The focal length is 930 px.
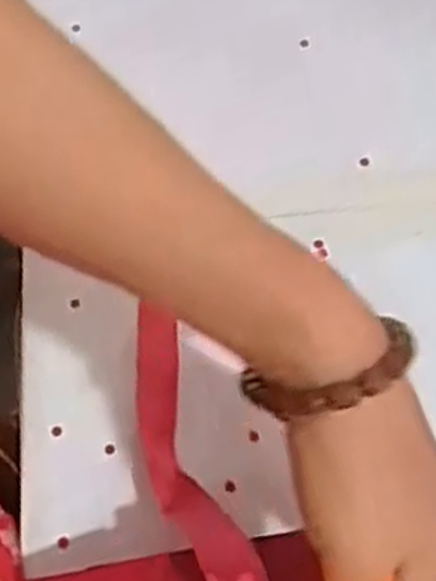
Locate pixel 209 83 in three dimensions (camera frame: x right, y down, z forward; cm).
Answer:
(-0.6, -13.3, 58.9)

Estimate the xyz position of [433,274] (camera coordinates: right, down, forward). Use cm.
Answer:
(11.3, -0.9, 49.4)

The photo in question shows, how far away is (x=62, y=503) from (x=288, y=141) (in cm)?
26.0

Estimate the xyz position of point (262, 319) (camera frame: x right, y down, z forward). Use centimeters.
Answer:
(1.3, 0.8, 27.4)

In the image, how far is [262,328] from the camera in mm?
275

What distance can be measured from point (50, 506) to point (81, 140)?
23.4 cm

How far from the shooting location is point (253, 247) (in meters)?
0.273

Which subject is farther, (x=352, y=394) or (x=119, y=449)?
(x=119, y=449)

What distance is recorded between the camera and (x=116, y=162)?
0.258 m

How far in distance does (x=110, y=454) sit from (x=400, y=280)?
6.87 inches

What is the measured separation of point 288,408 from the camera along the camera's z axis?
0.277 metres

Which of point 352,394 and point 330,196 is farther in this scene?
point 330,196

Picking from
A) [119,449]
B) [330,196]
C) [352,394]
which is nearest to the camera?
[352,394]

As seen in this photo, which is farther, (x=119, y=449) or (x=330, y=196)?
(x=330, y=196)

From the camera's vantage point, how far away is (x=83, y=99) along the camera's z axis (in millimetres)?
252

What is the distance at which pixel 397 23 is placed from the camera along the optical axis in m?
0.571

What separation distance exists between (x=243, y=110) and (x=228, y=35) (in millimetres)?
49

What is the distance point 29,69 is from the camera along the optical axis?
0.248 meters

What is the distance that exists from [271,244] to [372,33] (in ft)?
1.101

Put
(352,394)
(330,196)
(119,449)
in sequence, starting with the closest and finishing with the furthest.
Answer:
(352,394)
(119,449)
(330,196)

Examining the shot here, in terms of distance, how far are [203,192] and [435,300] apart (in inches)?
9.88

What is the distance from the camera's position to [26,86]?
0.249m

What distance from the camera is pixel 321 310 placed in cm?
27.7
